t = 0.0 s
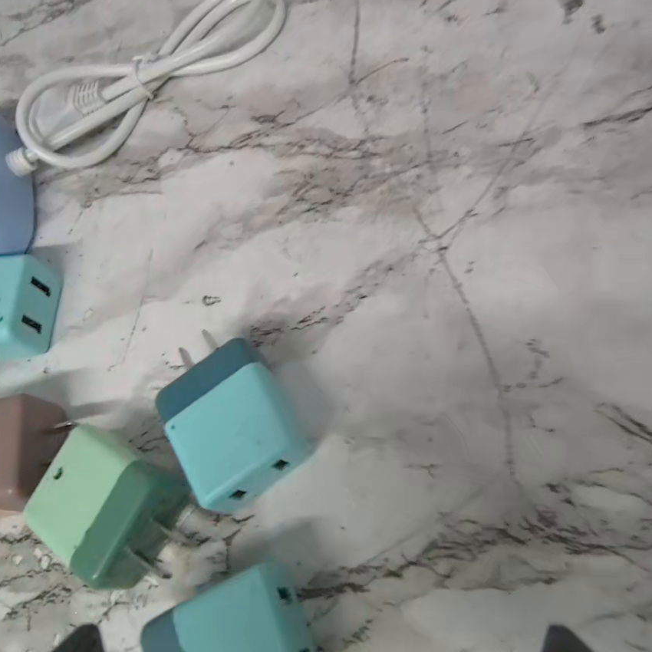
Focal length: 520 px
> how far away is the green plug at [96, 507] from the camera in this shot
Estimated at 17.9 centimeters.
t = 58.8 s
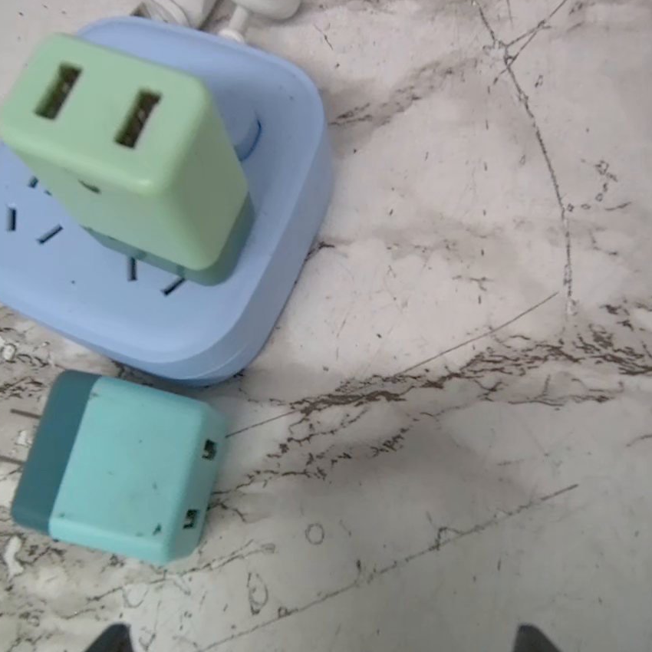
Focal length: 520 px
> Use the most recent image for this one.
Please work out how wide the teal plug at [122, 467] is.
About 4.9 centimeters.
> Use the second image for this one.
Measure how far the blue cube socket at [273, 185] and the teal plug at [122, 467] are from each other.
roughly 8.3 centimeters
